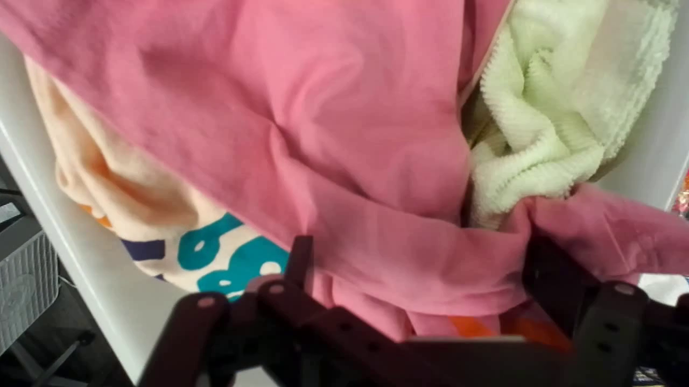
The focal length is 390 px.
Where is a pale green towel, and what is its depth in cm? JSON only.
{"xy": [530, 134], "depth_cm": 14.7}
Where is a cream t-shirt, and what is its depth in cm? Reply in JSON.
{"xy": [124, 201], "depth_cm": 18.0}
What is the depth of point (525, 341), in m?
0.096
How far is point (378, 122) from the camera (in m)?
0.155
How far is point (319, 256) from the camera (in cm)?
15.3
